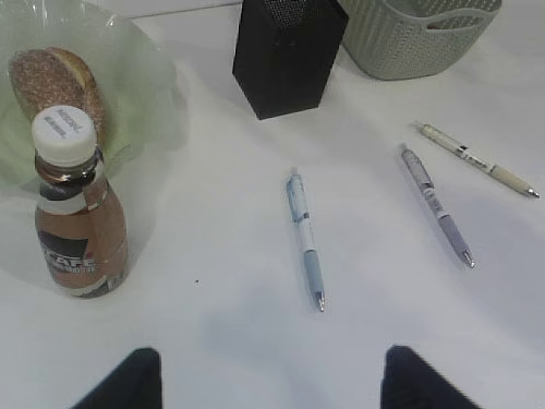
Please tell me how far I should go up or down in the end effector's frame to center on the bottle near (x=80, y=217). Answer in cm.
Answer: down: 3
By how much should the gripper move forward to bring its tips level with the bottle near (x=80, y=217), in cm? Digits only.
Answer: 21
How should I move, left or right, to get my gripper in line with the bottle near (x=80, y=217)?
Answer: left
